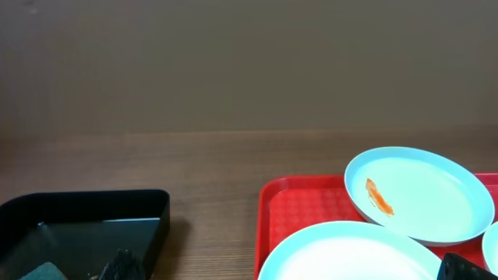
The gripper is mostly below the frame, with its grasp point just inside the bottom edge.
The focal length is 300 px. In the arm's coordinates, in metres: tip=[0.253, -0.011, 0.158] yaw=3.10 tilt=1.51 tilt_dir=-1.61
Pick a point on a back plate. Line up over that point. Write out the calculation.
Back plate: pixel (418, 193)
Going straight down, the gripper lands: below the picture
Gap right in the picture ≈ 0.180 m
Gap up in the picture ≈ 0.274 m
Picture right, in the arm's axes = (cos(yaw), sin(yaw)) = (cos(3.10), sin(3.10)) = (-0.999, 0.042)
Picture up, in the arm's axes = (-sin(yaw), cos(yaw)) = (-0.042, -0.999)
Move = gap right · picture right + gap up · picture up = 0.180 · (-0.999, 0.042) + 0.274 · (-0.042, -0.999) = (-0.191, -0.266) m
Target = tip + move = (0.253, -0.011) + (-0.191, -0.266) = (0.062, -0.277) m
Length of the move = √((-0.191)² + (-0.266)²) = 0.327 m
Lined up before the move (within 0.02 m)? 0.327 ≥ 0.02, so no
